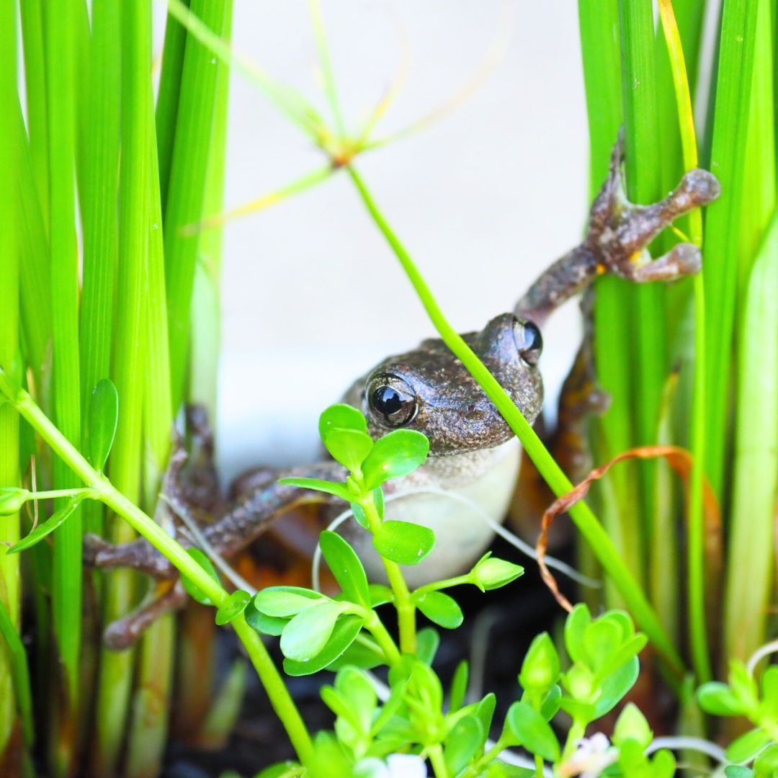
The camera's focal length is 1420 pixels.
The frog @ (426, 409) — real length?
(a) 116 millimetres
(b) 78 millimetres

b

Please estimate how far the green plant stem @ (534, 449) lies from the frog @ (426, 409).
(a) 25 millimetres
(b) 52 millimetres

a

